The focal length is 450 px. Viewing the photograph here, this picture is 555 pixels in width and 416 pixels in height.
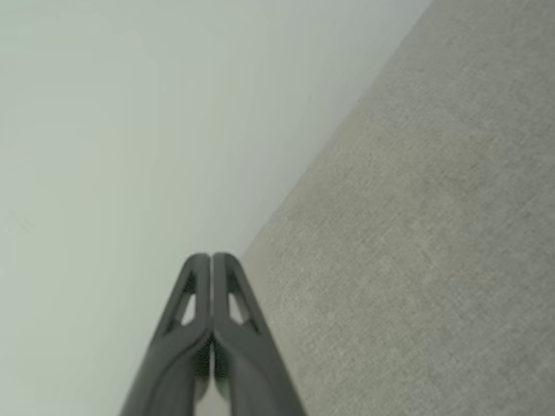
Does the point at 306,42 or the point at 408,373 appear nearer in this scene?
the point at 408,373

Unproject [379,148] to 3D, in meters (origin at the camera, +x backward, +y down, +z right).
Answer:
(-0.331, -0.041, 0.069)

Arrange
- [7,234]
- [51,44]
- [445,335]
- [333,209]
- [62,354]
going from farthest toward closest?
[62,354] → [7,234] → [51,44] → [333,209] → [445,335]

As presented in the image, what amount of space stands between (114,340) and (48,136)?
1.294 feet

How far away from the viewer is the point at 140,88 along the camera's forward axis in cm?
59.0

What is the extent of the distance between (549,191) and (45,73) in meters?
0.571

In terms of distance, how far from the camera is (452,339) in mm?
202

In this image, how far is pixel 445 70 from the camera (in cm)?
31.3

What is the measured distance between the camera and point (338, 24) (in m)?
0.600

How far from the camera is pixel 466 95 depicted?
27.9 cm

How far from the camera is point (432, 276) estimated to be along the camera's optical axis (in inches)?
8.95

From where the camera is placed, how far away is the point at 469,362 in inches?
7.52

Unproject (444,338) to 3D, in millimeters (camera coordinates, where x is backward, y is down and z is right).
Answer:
(-205, 58, 72)

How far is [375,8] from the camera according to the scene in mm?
599

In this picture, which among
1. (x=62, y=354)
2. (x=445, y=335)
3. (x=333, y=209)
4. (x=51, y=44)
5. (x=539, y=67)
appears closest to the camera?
(x=445, y=335)

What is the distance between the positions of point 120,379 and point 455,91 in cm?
79.2

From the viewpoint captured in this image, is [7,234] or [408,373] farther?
[7,234]

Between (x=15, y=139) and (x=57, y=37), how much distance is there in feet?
0.504

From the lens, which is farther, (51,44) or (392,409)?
(51,44)

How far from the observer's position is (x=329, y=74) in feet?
2.058

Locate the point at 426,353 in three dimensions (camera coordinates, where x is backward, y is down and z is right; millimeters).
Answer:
(-208, 66, 66)

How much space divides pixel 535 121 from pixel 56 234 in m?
0.643

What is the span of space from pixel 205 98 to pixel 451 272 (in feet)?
1.527
